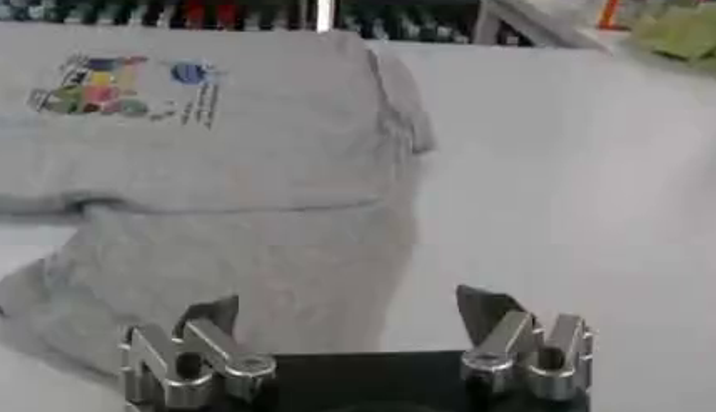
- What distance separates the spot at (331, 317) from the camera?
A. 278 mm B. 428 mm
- A
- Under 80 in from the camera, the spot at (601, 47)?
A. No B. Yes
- B
